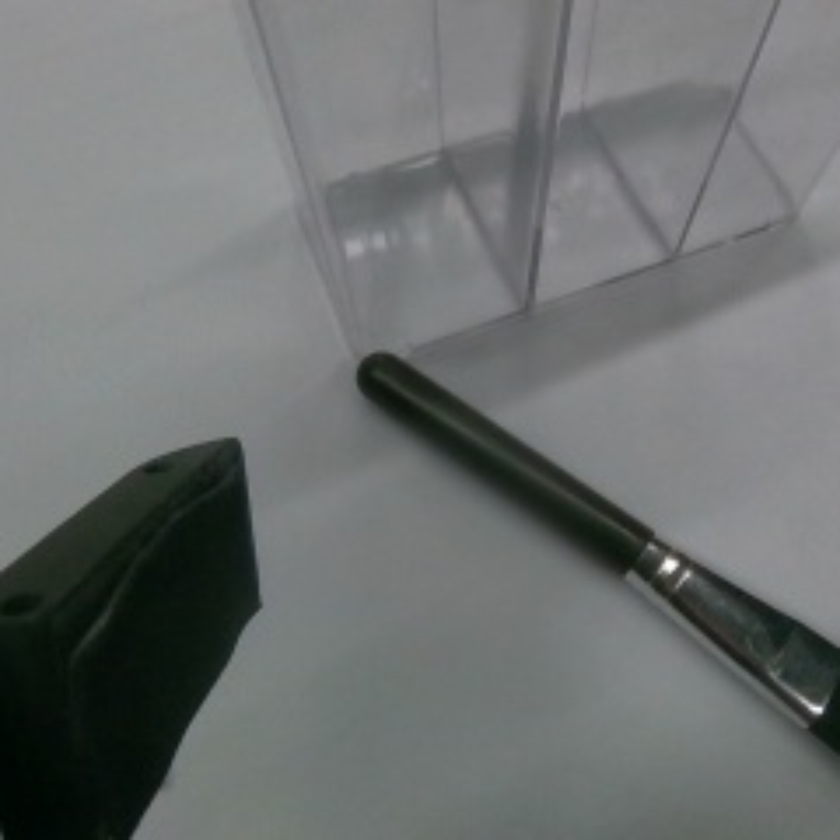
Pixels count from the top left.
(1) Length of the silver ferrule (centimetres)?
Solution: 4.5 cm
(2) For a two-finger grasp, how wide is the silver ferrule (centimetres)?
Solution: 1.3 cm
